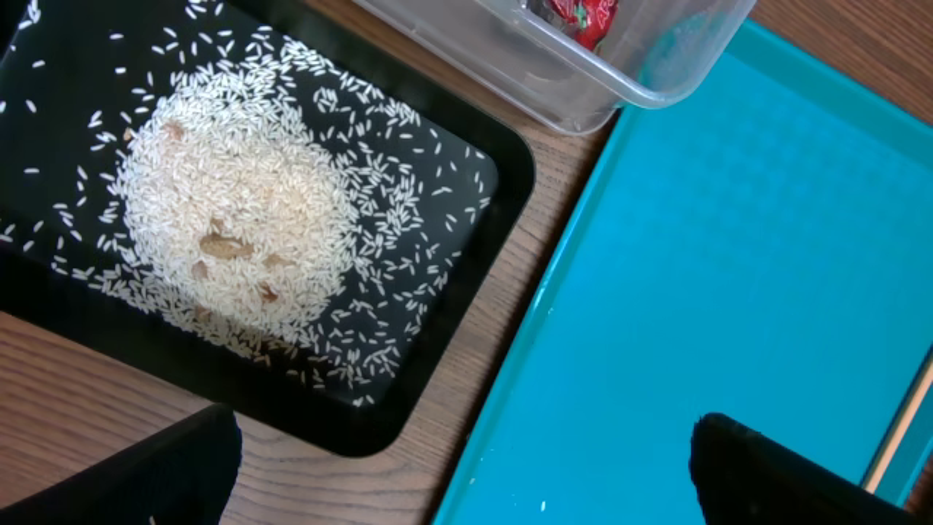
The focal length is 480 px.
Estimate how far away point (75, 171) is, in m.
0.239
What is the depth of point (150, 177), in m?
0.244
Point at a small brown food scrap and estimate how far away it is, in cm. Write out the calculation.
Position in the image: (222, 247)
Endpoints: (200, 242), (250, 253)
Apparent span = sqrt((250 - 200)**2 + (253 - 242)**2) = 51 px
Real span ~ 2.6 cm
Depth = focal length * real span / apparent span = 480 * 2.6 / 51 = 24.5 cm
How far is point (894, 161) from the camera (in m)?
0.304
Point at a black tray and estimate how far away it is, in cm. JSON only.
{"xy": [44, 298], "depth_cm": 23.6}
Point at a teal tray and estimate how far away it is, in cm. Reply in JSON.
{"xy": [734, 301], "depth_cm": 30.1}
